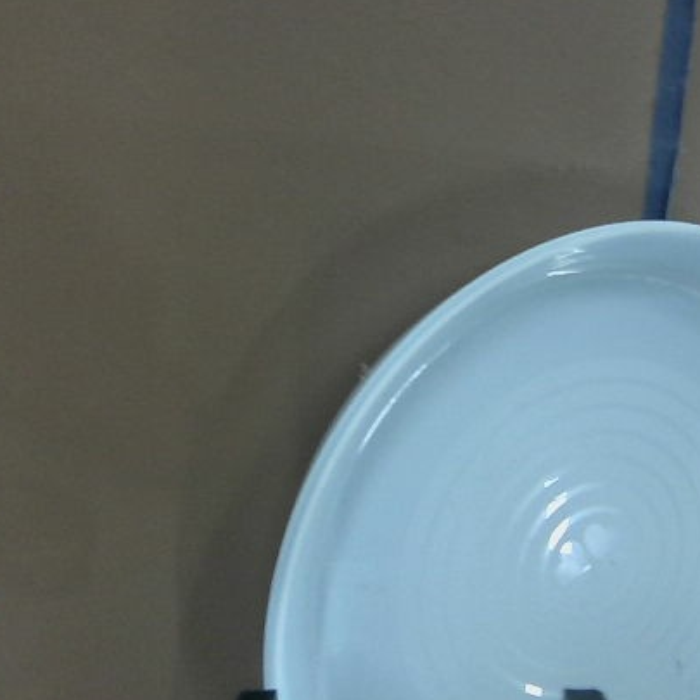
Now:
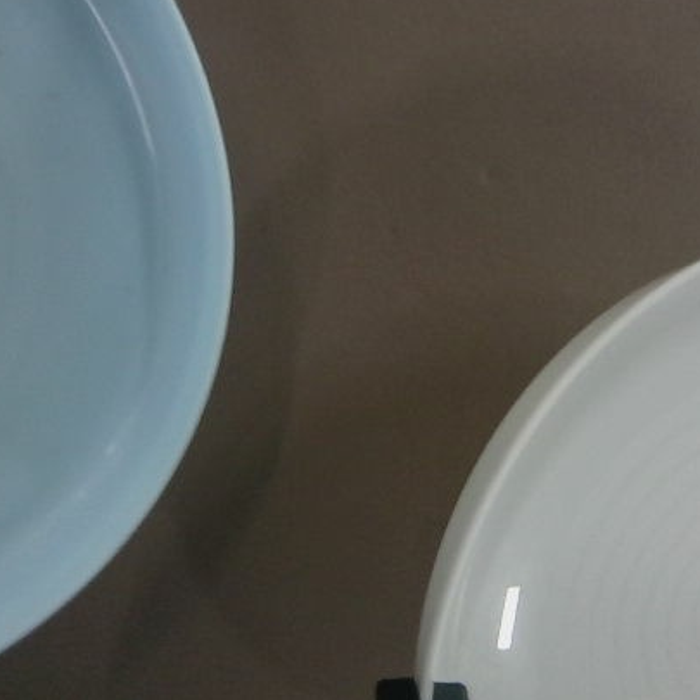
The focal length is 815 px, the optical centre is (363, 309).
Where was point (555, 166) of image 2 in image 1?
out of view
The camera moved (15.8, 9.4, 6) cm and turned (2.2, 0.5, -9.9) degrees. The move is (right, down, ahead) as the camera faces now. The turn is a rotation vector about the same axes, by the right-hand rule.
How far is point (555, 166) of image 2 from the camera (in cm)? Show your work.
In image 1: out of view, so can't triangulate
Depth by eye ≈ 22.7 cm
